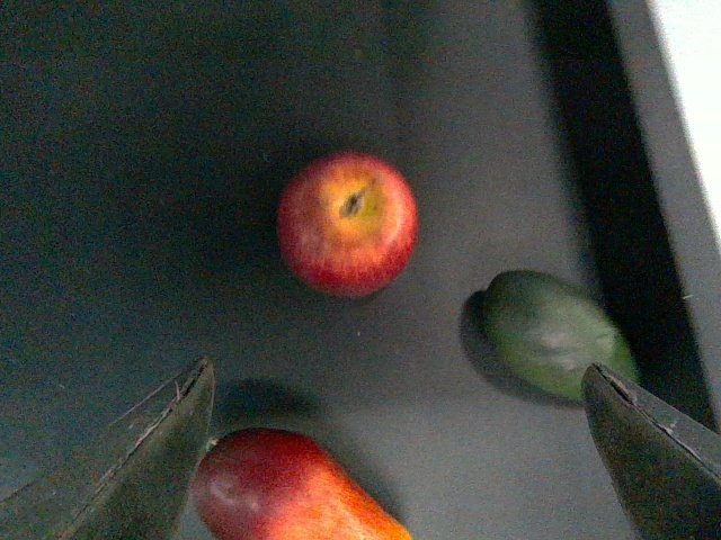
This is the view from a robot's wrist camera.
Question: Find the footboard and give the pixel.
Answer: No footboard in view, so I can't say.

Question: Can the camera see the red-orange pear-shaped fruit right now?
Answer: yes

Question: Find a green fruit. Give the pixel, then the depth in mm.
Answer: (554, 334), 232 millimeters

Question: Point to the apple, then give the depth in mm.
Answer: (346, 223), 218 millimeters

